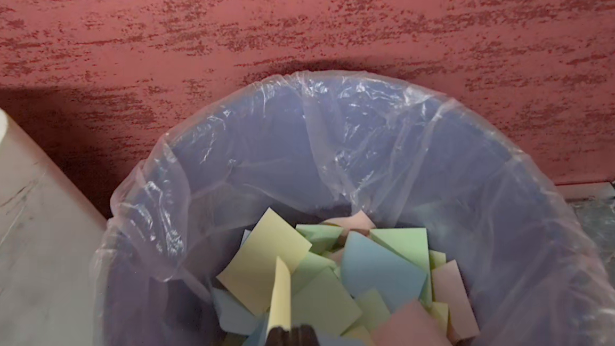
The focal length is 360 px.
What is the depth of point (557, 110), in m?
0.400
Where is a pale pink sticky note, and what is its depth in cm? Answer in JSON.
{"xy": [447, 283], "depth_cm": 29.2}
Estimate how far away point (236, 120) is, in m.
0.261
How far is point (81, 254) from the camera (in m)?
0.351
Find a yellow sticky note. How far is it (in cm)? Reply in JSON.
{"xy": [273, 241], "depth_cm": 32.4}
